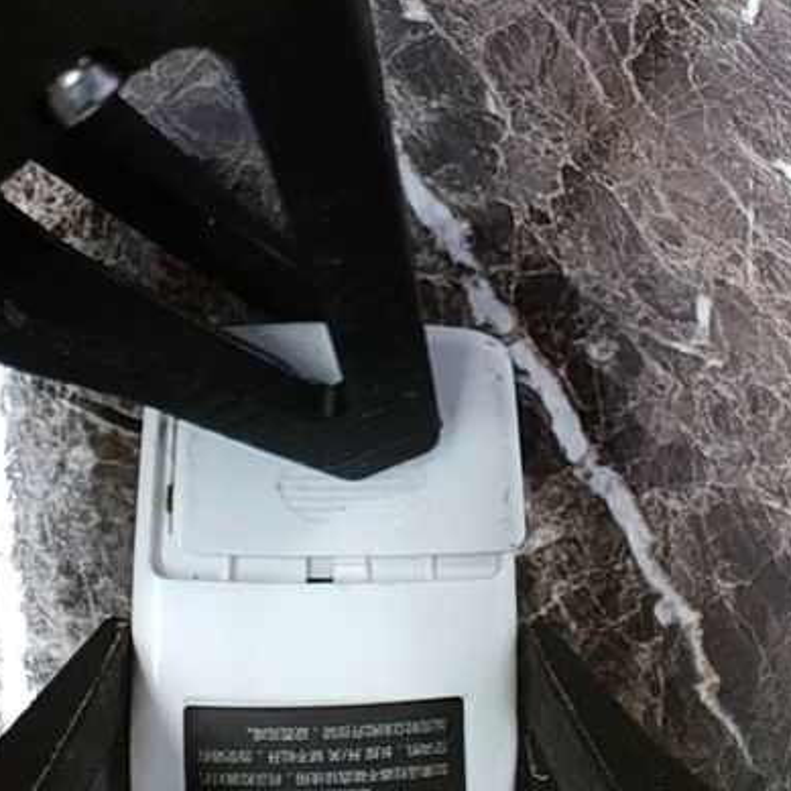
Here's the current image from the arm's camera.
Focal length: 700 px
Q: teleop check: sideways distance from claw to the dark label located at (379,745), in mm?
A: right: 7 mm
